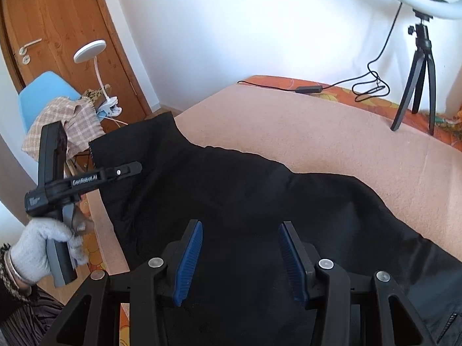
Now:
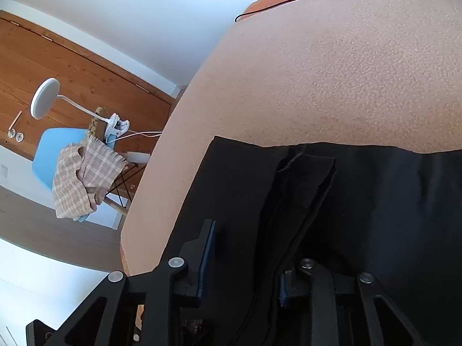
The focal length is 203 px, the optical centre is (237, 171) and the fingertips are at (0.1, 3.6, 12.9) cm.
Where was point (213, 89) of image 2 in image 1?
[205, 119]
